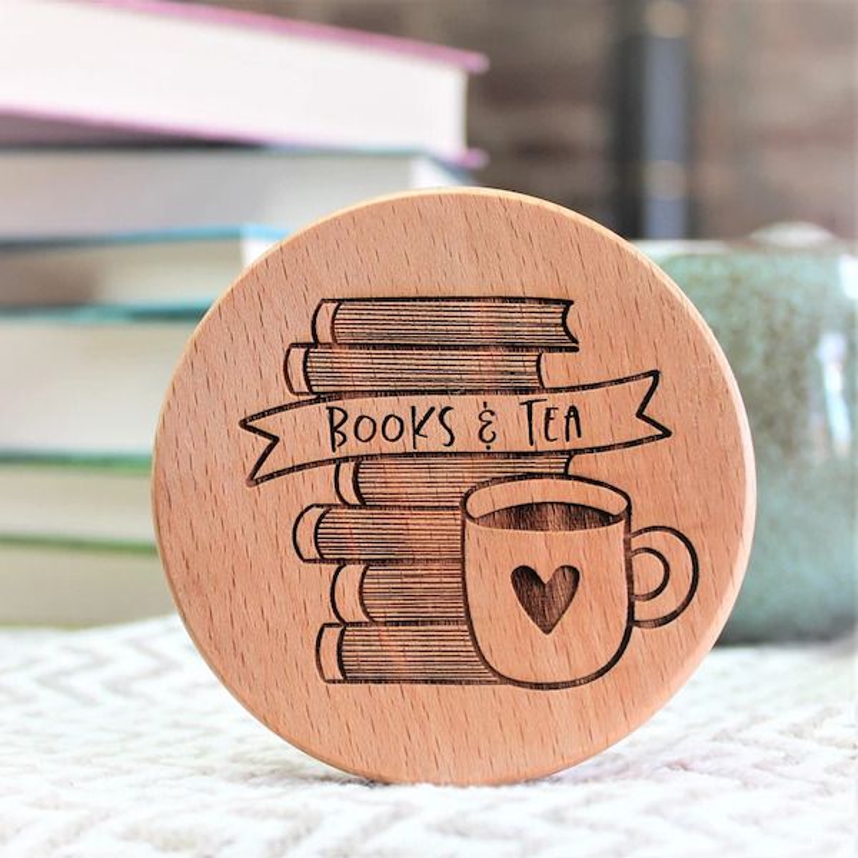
**Could you estimate how far the green ceramic jar is from the camera?
a) 16 inches b) 75 inches c) 161 inches d) 35 inches**
a

**What's the minimum gripper opening that fits around the round wooden coaster @ (455, 489)?
a) 4 inches b) 20 inches c) 7 inches d) 12 inches**
a

**Length of the straight line joining the green ceramic jar @ (788, 419) and the round wooden coaster @ (455, 489)?
a) 7 inches b) 5 inches c) 3 inches**
b

